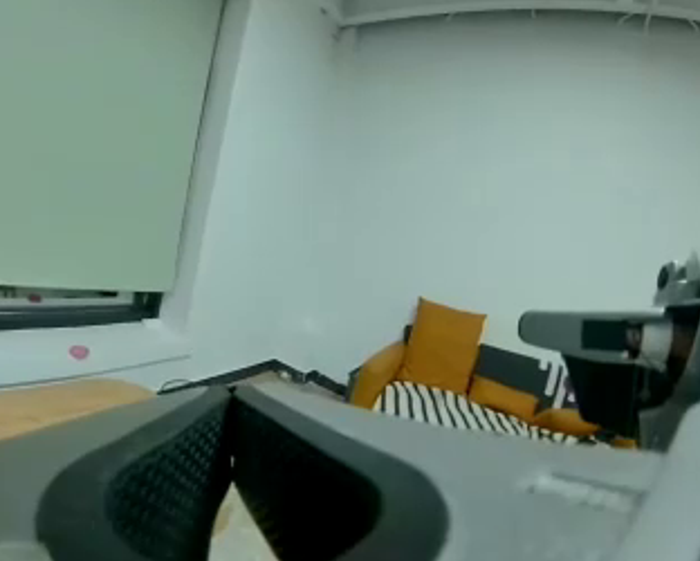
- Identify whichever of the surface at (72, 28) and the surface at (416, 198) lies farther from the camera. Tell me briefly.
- The surface at (416, 198) is further.
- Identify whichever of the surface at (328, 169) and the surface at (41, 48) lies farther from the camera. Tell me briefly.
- The surface at (328, 169) is further.
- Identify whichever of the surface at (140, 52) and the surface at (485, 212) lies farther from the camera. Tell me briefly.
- The surface at (485, 212) is further.
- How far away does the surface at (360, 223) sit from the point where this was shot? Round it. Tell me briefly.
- The depth is 2.3 m.
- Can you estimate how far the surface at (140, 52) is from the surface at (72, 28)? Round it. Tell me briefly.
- I get 0.3 m.
